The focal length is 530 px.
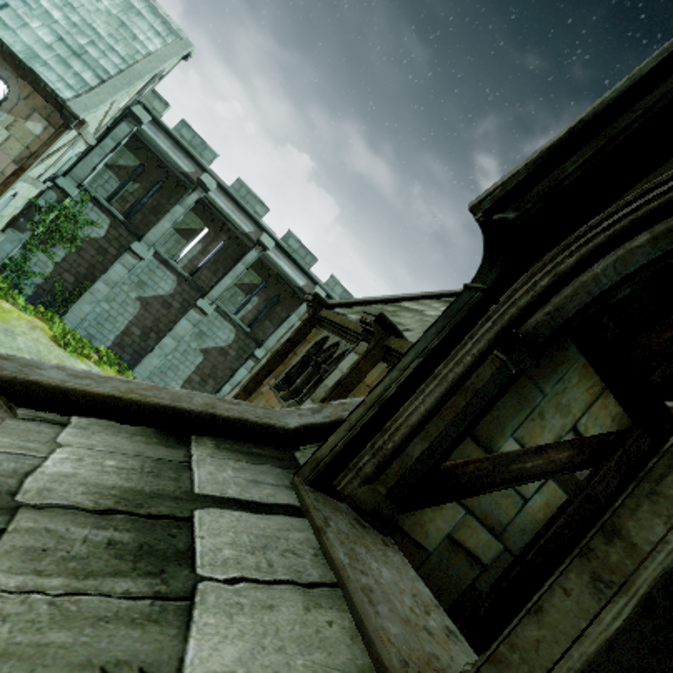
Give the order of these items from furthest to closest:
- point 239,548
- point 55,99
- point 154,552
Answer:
point 55,99 > point 239,548 > point 154,552

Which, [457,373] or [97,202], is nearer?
[457,373]

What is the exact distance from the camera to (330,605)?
223 centimetres

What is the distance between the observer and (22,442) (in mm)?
3313

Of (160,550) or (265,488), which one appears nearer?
(160,550)

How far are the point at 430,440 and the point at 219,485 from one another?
54.1 inches

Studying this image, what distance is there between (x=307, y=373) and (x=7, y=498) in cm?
954

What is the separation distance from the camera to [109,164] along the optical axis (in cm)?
2713

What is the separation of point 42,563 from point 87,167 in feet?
89.9

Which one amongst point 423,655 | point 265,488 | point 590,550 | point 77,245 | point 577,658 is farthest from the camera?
point 77,245

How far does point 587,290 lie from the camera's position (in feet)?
11.4

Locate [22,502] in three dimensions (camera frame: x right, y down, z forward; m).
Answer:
(-1.43, 0.79, 2.60)

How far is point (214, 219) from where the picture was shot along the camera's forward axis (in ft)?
93.2

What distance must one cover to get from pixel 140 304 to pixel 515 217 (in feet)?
86.6

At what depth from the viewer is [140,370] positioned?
90.4ft

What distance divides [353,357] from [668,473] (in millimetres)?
7744

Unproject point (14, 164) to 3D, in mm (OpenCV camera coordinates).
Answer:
(-11332, -5914, 22074)

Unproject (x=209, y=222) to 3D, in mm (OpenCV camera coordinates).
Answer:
(-5999, -5334, 28443)

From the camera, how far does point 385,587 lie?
2.55m

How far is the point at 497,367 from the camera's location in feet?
11.6

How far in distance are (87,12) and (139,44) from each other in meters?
1.88

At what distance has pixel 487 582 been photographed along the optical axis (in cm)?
415

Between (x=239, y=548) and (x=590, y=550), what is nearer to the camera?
(x=590, y=550)
